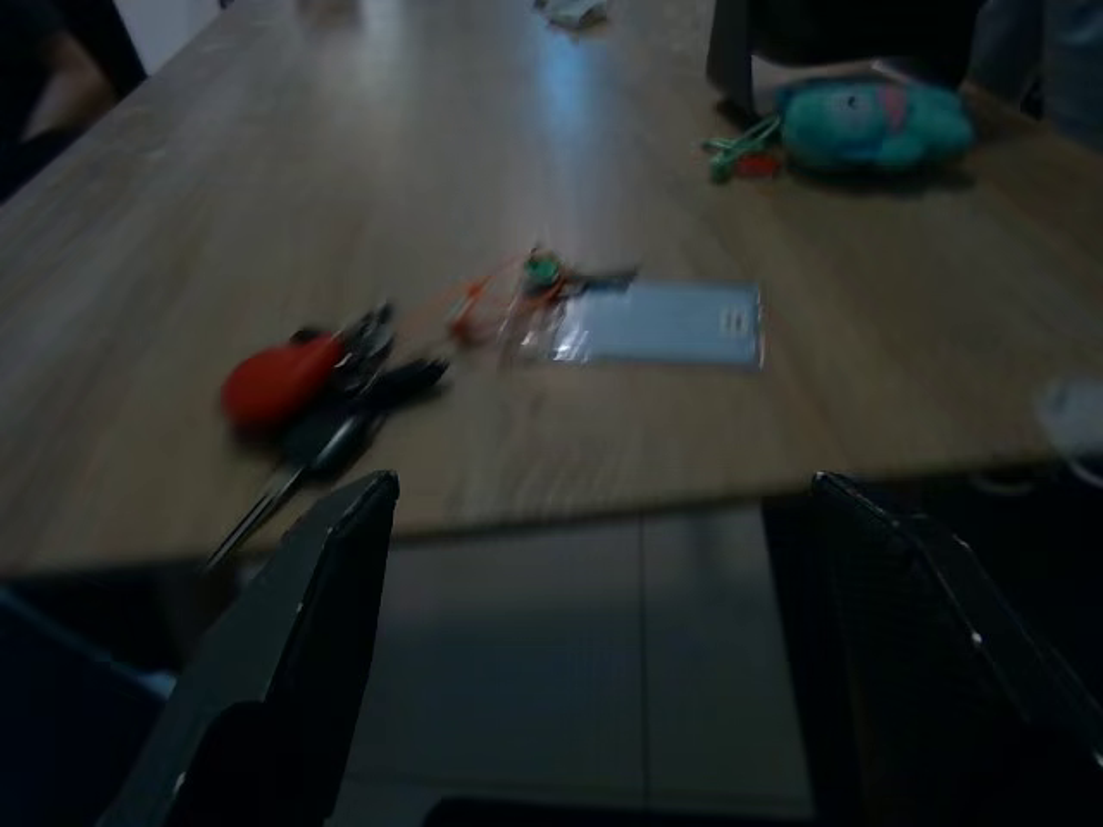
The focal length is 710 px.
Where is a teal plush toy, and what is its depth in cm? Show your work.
Pixel: (840, 124)
Edge pixels: (877, 81), (877, 169)
Size in the image = 169 - 81 = 88 px
Real size ≈ 5.1 cm
Depth = focal length × real size / size in the image = 710 × 5.1 / 88 = 41.1 cm
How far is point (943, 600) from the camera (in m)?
0.07
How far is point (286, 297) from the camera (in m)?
0.36
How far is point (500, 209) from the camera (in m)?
0.43
